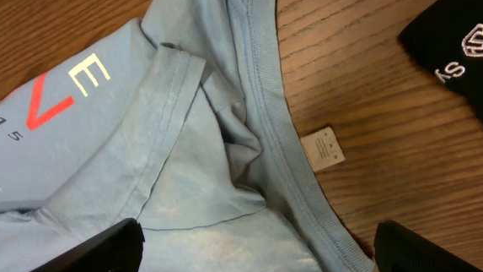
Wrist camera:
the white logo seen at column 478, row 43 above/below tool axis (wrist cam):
up: 0.05 metres
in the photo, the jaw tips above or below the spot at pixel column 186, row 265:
above
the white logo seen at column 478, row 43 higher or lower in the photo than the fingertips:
higher
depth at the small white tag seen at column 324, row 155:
0.20 metres
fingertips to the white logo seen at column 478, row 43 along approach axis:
0.08 metres
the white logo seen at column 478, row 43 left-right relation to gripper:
right
